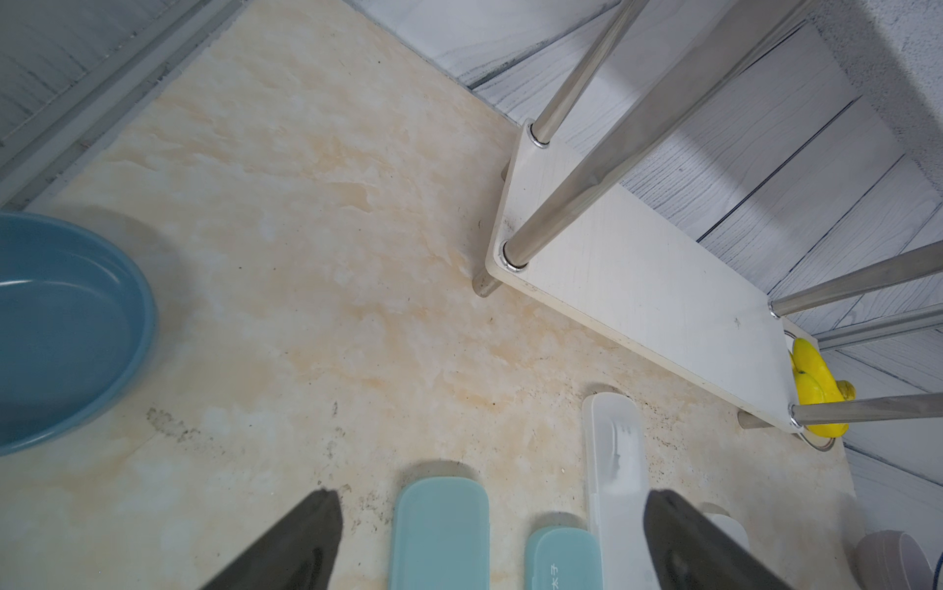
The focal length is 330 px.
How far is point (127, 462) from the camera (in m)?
0.191
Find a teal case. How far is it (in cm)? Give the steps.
Pixel: (440, 549)
Edges: (393, 533), (489, 533)
Size in the image = 489 − 393 = 96 px
True size ≈ 7.5 cm
Distance = focal length × true size / size in the image = 330 × 7.5 / 96 = 25.8 cm
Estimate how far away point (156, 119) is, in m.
0.252
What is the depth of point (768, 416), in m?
0.417
